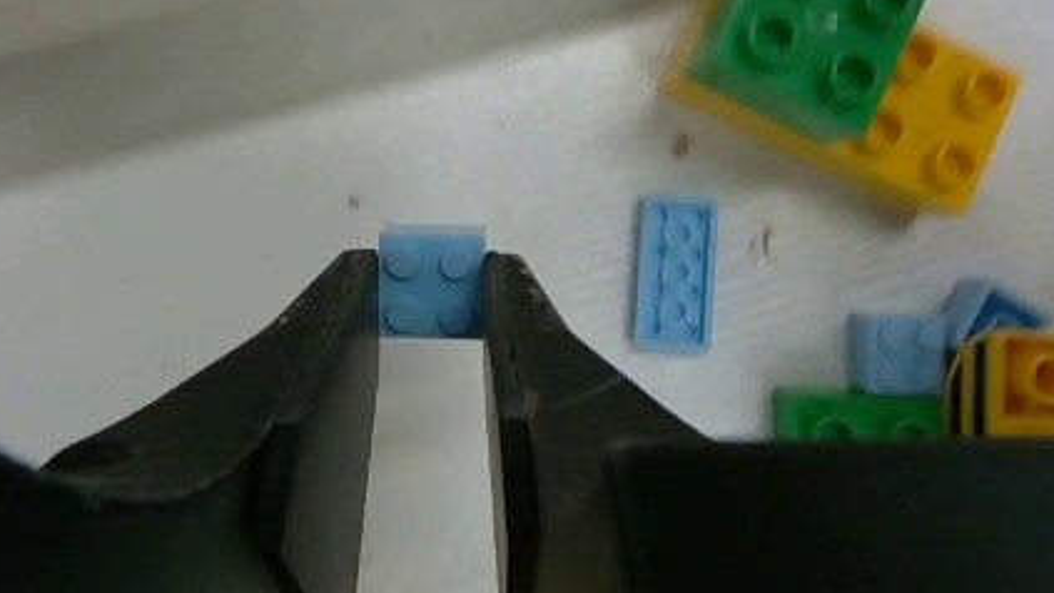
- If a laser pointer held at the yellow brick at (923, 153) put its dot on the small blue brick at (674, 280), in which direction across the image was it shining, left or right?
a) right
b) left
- b
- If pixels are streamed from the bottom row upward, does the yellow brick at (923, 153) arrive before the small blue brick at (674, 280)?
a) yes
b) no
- b
